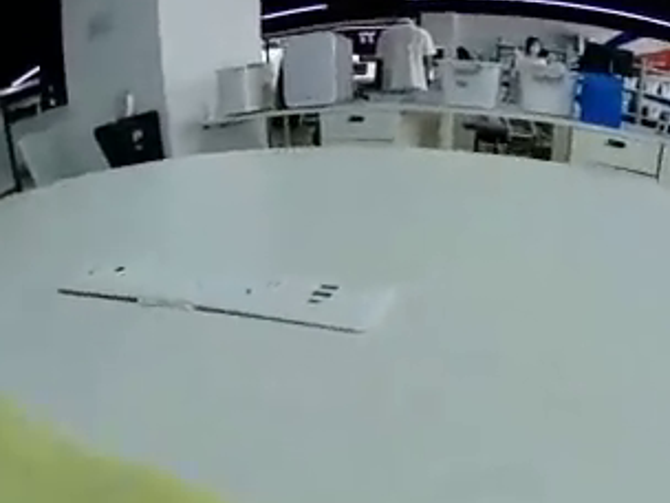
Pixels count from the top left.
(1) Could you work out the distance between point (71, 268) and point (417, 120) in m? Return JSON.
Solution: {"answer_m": 2.14}
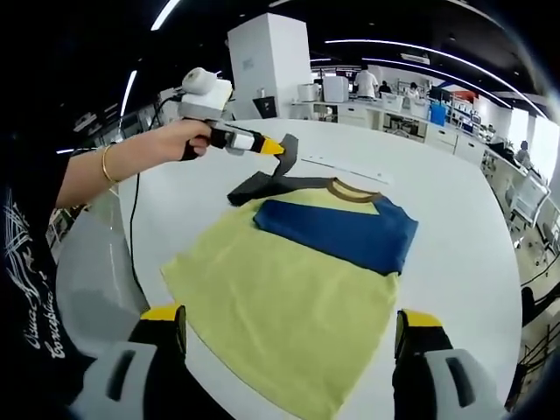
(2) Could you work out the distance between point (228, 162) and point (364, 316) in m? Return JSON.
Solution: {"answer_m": 0.64}
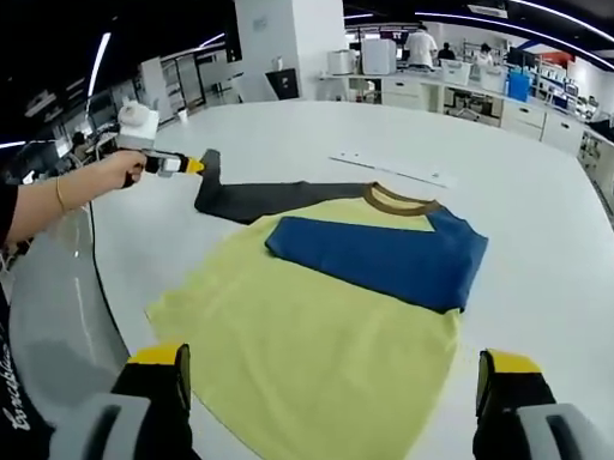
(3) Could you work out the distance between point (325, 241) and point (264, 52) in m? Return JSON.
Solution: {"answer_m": 3.10}
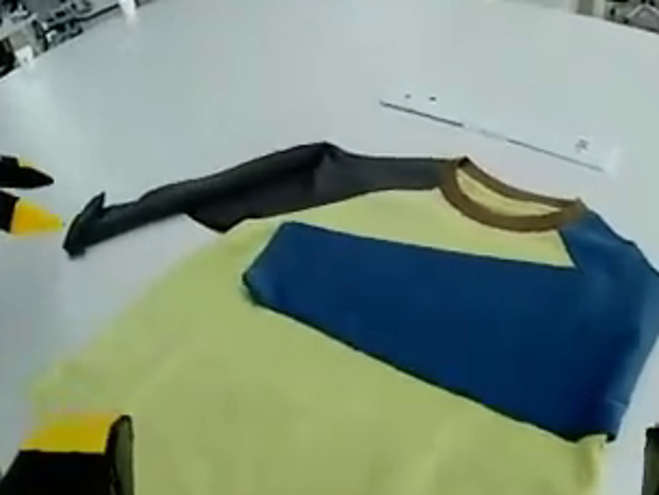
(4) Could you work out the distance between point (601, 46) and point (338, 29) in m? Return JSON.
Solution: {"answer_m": 0.51}
